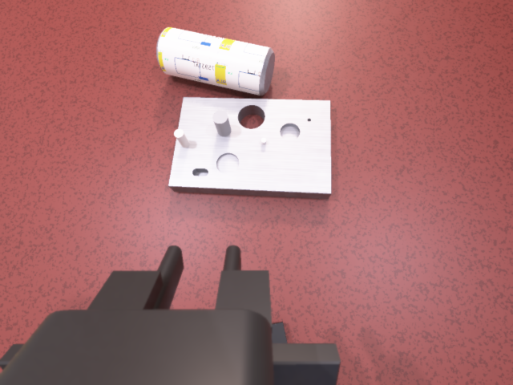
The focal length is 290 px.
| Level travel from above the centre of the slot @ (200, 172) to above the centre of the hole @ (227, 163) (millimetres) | 31 |
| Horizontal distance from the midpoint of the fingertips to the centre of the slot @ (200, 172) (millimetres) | 115 |
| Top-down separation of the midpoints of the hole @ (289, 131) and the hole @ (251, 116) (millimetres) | 48 |
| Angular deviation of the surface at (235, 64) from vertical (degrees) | 54 |
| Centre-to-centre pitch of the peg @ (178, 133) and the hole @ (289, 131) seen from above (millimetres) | 118 |
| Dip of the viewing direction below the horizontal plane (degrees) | 72 |
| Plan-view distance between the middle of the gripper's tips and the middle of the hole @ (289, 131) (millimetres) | 160 |
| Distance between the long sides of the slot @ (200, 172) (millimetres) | 9 |
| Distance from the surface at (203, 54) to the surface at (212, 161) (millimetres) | 122 |
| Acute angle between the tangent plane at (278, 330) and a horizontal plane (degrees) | 0 |
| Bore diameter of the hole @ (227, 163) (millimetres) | 25 |
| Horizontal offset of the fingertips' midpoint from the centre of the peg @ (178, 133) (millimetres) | 155 |
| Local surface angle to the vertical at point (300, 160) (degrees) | 90 |
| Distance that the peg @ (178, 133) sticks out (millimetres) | 24 |
